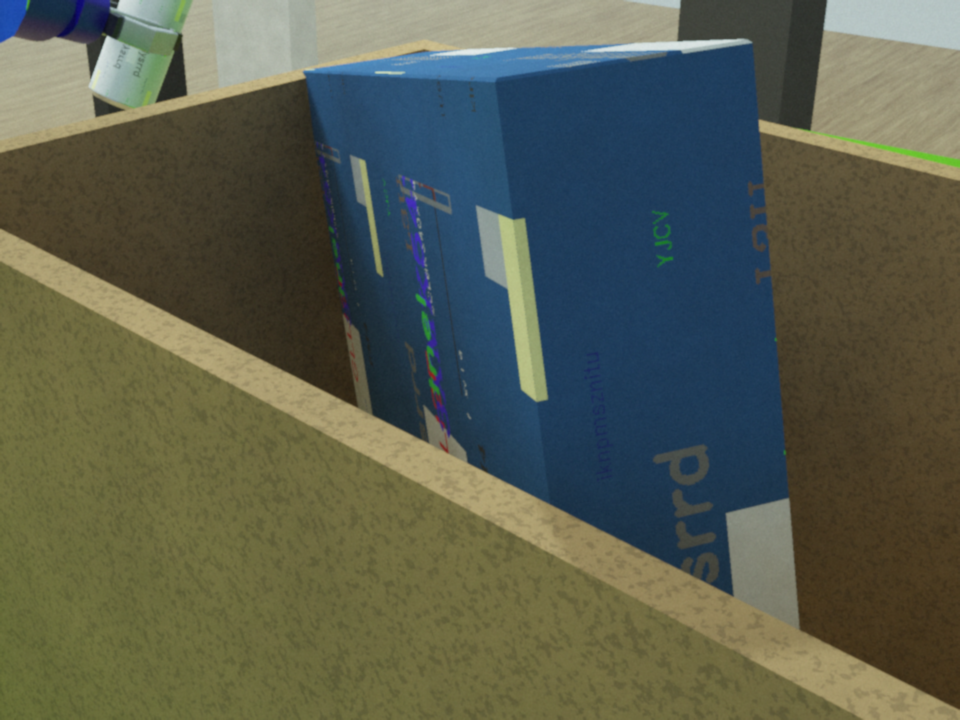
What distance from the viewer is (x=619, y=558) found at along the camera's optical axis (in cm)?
23.7

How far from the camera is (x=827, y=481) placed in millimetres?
498

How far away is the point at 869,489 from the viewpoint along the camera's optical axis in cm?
48.6

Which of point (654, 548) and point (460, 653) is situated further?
point (654, 548)

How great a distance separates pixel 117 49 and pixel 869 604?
0.79 m

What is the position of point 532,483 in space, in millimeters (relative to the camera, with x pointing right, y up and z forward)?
(12, -28, 294)

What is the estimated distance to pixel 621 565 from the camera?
0.23 metres

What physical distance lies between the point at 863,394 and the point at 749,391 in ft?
0.66

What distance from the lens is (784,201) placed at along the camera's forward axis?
470 mm

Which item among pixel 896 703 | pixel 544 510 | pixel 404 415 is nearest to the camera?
pixel 896 703

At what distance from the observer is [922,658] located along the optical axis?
0.49 meters

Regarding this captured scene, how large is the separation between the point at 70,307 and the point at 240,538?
77mm

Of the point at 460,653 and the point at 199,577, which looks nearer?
the point at 460,653

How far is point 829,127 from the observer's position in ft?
12.91

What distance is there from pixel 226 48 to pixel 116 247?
138.30 inches

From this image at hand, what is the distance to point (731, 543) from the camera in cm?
29.7

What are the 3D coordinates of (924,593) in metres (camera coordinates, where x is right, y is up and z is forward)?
(0.165, -0.086, 0.485)
